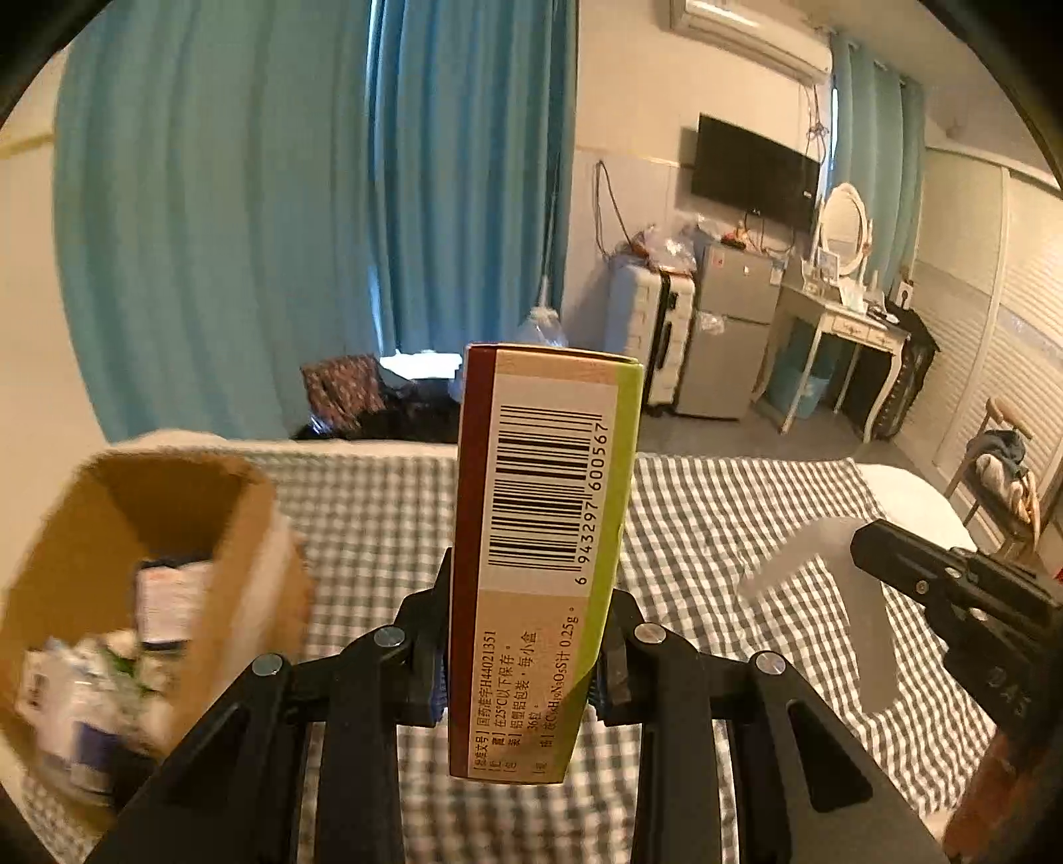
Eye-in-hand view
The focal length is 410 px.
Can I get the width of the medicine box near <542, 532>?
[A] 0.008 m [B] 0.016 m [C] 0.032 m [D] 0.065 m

[C]

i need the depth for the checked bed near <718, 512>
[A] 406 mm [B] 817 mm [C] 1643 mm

[A]

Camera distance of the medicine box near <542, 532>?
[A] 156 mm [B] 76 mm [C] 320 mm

[B]

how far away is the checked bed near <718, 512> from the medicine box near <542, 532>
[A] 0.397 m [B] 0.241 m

[A]

